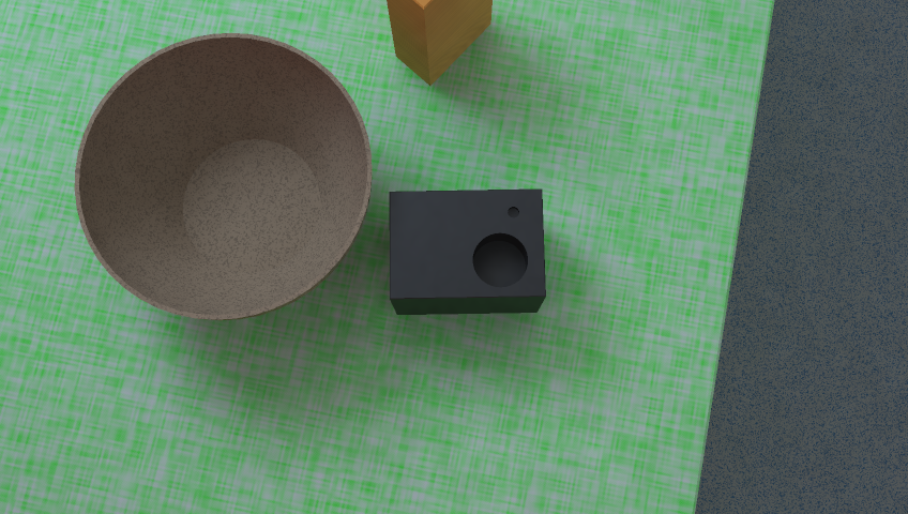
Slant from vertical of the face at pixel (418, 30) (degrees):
0
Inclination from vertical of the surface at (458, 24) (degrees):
0
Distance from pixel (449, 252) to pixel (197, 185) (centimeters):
17.2
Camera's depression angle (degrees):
79
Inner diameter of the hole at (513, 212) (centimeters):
0.6
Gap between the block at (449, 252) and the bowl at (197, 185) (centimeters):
1.1
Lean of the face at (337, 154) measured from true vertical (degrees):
33
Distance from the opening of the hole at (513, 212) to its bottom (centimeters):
0.3
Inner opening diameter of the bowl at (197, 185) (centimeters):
15.5
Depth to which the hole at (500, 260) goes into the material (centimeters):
2.0
